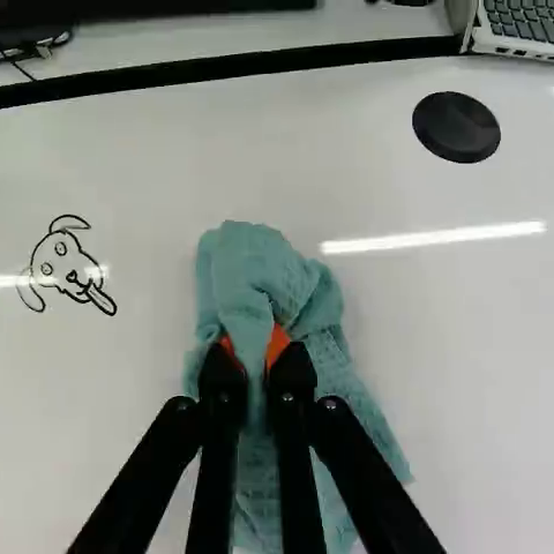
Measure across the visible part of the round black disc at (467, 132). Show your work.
Real size ≈ 9.1 cm
Opposite edges: (416, 107), (496, 147)
Apparent size = √((496 - 416)² + (147 - 107)²) = 89 px
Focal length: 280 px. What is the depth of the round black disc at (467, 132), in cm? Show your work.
Depth = focal length · real size / apparent size = 280 · 9.1 / 89 = 28.6 cm
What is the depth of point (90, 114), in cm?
28.6
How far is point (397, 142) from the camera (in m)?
0.278
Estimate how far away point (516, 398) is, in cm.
21.9
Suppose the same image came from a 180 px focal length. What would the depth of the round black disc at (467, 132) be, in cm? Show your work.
Depth = focal length · real size / apparent size = 180 · 9.1 / 89 = 18.4 cm
